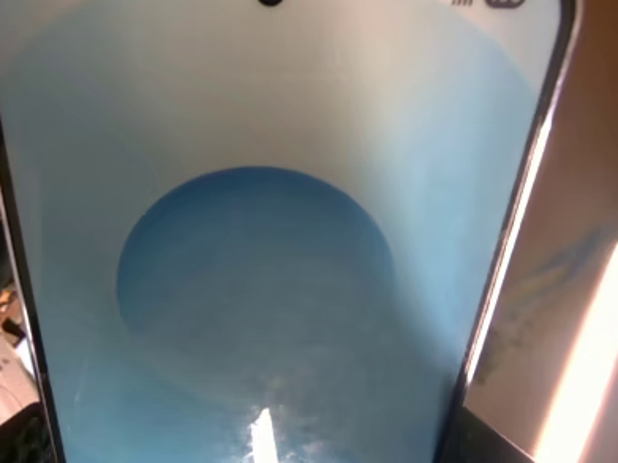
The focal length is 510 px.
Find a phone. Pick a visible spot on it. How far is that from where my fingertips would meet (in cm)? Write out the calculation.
Where the fingertips would meet: pixel (242, 429), depth ≈ 9.5 cm
Phone: pixel (269, 128), depth ≈ 6.6 cm
Ahead = object depth − fingertip depth = 6.6 − 9.5 = -2.9 cm
Right of the fingertips ≈ 0.4 cm
Down from the fingertips ≈ -4.9 cm
Distance = √(ahead² + right² + down²) = √((-2.9)² + 0.4² + (-4.9)²) = 5.7 cm
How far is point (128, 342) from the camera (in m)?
0.080
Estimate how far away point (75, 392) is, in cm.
8.3
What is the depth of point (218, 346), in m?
0.080
